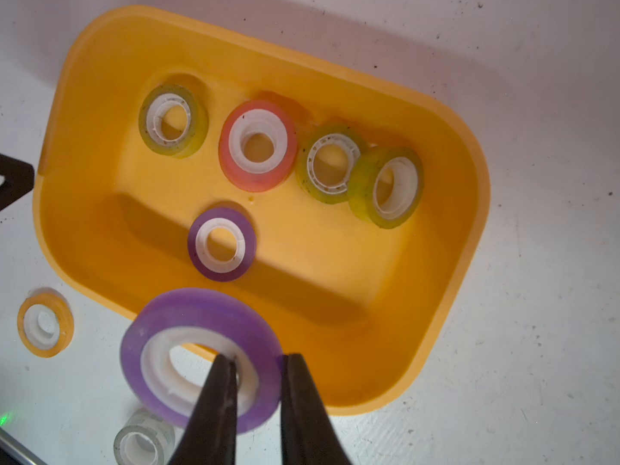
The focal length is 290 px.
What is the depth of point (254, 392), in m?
0.090
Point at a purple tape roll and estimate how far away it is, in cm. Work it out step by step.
Pixel: (220, 218)
Endpoints: (221, 207), (221, 281)
Span in the image = 281 - 207 = 74 px
Physical span ~ 5.4 cm
Depth = focal length * physical span / span in the image = 290 * 5.4 / 74 = 21.2 cm
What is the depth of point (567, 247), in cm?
18.8
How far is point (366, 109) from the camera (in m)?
0.167
